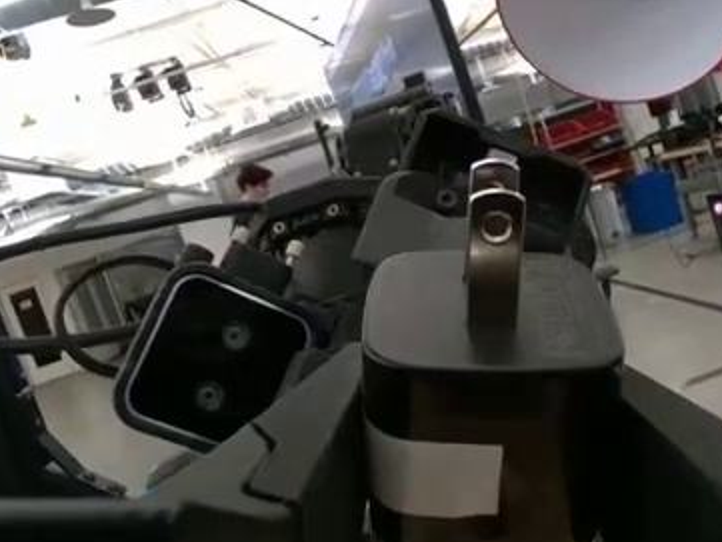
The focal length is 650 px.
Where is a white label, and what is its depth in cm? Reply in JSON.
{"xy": [435, 479], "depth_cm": 8.2}
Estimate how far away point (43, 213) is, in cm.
441.9
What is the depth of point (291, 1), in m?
4.26
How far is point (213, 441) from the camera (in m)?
0.17
